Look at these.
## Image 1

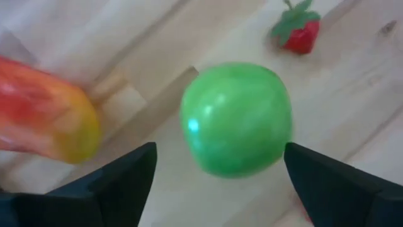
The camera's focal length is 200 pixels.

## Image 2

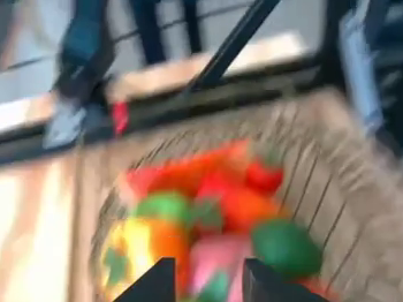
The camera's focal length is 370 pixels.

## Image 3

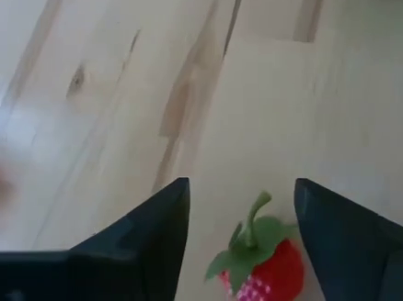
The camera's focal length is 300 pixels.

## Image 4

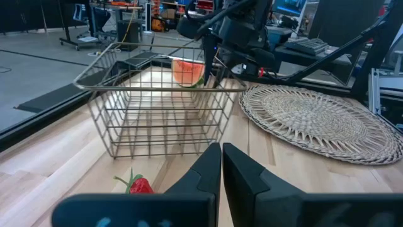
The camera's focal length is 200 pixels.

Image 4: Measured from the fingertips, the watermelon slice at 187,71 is 40 centimetres away.
